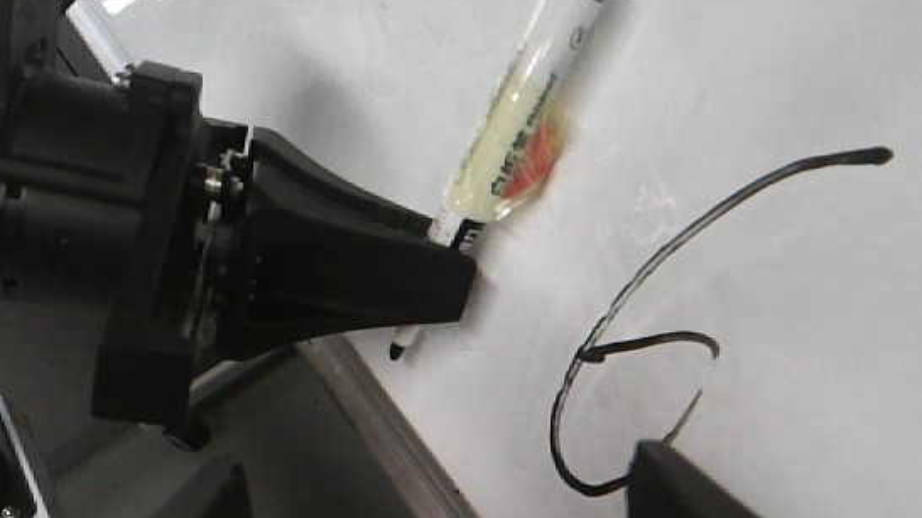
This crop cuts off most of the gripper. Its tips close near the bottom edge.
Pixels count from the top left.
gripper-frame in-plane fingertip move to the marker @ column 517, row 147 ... right 0.024 m and up 0.024 m
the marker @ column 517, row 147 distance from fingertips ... 0.145 m
